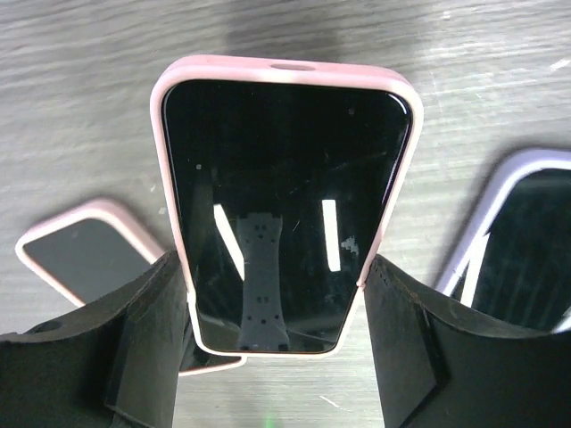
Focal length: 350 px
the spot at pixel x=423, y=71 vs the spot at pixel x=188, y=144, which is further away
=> the spot at pixel x=423, y=71
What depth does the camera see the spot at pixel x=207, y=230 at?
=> ~12.0 centimeters
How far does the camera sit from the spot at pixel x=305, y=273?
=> ~13.2 centimeters
